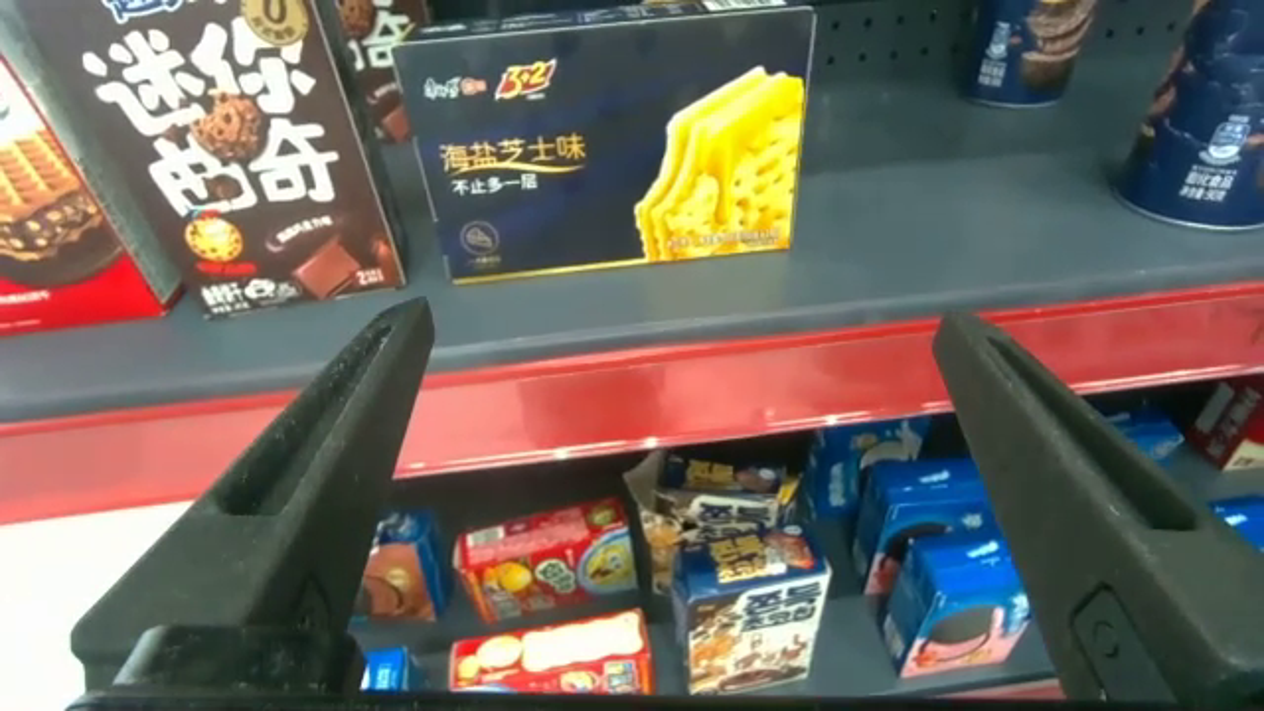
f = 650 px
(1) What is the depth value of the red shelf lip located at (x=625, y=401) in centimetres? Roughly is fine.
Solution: The estimated depth of the red shelf lip located at (x=625, y=401) from the camera is 26 centimetres.
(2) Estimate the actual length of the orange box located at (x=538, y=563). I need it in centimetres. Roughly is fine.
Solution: The true length of the orange box located at (x=538, y=563), not its pixel size, is 14 centimetres.
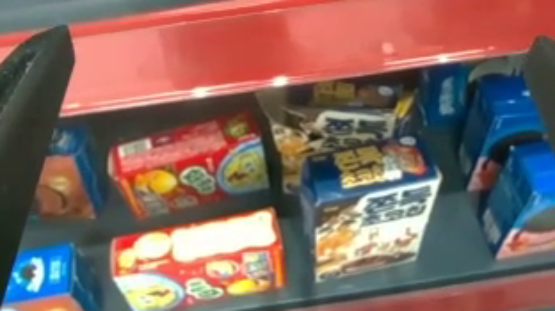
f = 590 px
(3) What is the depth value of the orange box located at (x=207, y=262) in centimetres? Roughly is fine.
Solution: The estimated depth of the orange box located at (x=207, y=262) from the camera is 50 centimetres.
